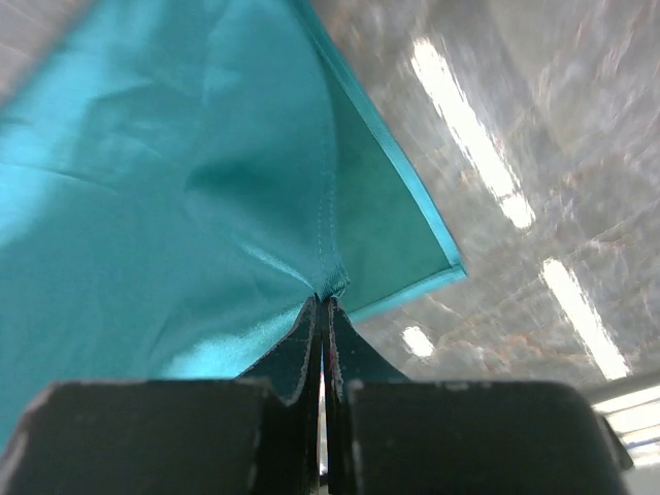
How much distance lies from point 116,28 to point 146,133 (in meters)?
0.054

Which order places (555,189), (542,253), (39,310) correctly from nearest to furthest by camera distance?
(555,189)
(542,253)
(39,310)

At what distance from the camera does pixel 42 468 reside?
0.096ft

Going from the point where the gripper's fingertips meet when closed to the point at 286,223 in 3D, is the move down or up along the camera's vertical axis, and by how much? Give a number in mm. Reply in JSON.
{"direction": "up", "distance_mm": 36}

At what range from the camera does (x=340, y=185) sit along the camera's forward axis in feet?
0.798

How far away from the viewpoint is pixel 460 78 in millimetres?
206

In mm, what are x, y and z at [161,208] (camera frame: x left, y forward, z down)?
(104, 252, -25)

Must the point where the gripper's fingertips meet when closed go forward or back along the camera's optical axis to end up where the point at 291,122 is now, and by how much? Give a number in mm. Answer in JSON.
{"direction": "forward", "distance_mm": 72}

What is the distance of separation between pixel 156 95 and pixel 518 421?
23.8cm

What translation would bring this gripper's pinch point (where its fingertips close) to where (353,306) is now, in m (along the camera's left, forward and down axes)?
(-0.020, 0.143, 0.021)

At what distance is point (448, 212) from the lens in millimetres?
246

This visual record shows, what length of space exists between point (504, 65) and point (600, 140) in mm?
68

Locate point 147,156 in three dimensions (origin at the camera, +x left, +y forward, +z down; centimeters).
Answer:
(10.6, 23.7, -5.5)

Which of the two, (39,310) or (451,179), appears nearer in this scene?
(451,179)

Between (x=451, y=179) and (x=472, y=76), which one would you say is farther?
(x=451, y=179)

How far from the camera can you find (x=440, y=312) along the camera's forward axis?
11.27 inches

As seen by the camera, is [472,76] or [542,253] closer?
[472,76]

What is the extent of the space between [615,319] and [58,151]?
0.376 meters

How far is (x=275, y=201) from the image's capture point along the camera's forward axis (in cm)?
23.9

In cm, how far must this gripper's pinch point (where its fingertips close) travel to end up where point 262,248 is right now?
10.1

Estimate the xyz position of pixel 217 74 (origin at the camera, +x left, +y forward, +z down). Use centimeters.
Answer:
(5.8, 21.1, -9.1)

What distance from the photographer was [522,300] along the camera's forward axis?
0.273 meters

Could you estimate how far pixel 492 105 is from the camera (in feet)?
0.692

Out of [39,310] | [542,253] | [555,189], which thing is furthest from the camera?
[39,310]

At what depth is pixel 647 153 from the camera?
0.705 feet

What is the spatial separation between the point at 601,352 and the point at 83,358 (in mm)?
397

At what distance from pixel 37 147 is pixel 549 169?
0.991 ft
